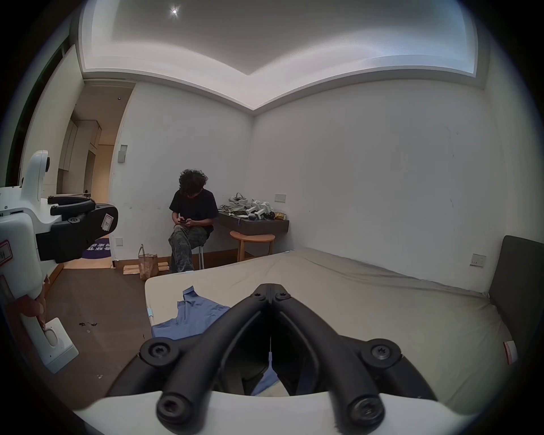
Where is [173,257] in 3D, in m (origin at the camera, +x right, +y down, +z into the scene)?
(-0.863, 0.346, 1.210)

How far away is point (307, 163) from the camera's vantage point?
66.59 inches

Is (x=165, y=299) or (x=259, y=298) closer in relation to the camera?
(x=259, y=298)

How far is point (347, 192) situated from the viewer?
1385 mm

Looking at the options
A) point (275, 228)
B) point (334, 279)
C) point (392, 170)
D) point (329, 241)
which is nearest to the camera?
point (334, 279)

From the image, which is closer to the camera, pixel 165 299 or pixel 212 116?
pixel 165 299

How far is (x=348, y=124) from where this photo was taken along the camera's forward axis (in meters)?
1.326

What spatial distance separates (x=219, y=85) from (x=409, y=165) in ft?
8.322

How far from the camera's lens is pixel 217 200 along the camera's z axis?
7.163 feet

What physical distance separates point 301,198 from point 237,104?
1735 mm

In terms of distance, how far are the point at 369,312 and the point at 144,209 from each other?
2.244 metres

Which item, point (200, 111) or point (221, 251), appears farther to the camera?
point (221, 251)

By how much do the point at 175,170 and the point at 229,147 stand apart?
86.7 cm

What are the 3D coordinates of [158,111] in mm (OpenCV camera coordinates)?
(-1403, -1313, 1355)

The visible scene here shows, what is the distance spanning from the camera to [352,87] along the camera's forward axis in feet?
3.987

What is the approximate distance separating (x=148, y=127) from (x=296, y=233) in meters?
2.203

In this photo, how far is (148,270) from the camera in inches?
50.27

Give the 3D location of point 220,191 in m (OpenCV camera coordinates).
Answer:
(-0.740, -0.369, 2.193)

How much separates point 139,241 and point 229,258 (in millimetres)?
1329

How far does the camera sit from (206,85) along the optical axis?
1.613 m

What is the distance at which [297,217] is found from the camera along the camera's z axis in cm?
179.8

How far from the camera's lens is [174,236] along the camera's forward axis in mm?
1207

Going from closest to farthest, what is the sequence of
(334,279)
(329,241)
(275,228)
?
(334,279) < (329,241) < (275,228)
